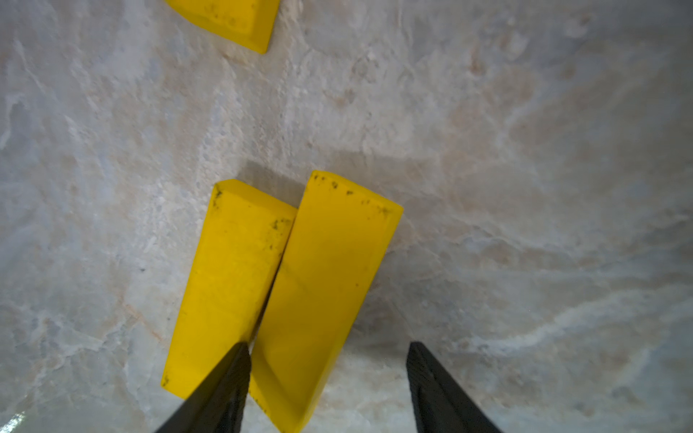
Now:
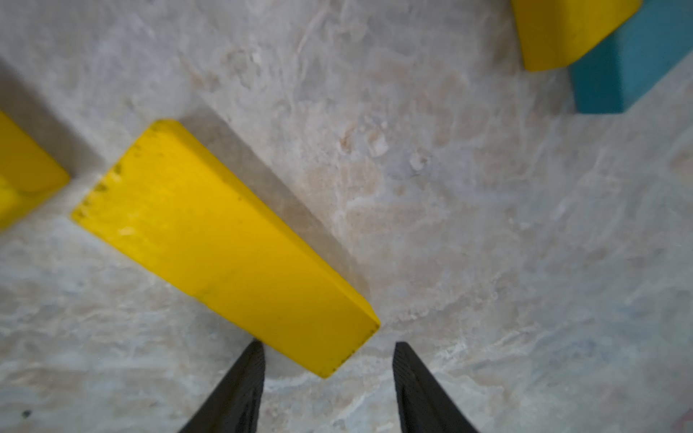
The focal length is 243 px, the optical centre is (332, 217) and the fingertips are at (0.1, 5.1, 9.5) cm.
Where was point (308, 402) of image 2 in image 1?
[557, 363]
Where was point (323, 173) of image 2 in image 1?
[465, 108]
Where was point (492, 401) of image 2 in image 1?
out of view
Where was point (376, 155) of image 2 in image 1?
[517, 56]
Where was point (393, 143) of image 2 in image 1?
[531, 31]
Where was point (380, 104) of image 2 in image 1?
[496, 7]
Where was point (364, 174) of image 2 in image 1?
[511, 83]
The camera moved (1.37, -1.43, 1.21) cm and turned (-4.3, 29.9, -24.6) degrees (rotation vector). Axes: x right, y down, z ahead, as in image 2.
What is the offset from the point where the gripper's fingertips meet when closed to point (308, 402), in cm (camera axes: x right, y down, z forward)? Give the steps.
In image 1: (557, 363)
Lens distortion: small, but non-square pixels can throw off triangulation
Depth by eye ~ 11.4 cm
Right of the camera ~ -1.1 cm
Down from the camera ~ 8.1 cm
From the fingertips = (right, down, depth) - fingertips = (-1.1, 8.1, 11.4) - (0.1, 5.1, 9.5) = (-1.2, 3.0, 1.9) cm
Between the fingers? no
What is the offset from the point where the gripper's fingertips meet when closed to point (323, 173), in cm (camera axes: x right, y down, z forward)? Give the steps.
In image 1: (465, 108)
Lens distortion: small, but non-square pixels can throw off triangulation
Depth by eye ~ 8.1 cm
Right of the camera = (x - centre x) * depth / focal length = (323 - 332) * 8.1 / 243 = -0.3 cm
Down from the camera = (y - centre y) * depth / focal length = (173 - 217) * 8.1 / 243 = -1.5 cm
From the fingertips = (right, down, depth) - fingertips = (-0.3, -1.5, 8.1) - (0.1, 5.1, 9.5) = (-0.4, -6.6, -1.4) cm
Between the fingers? no
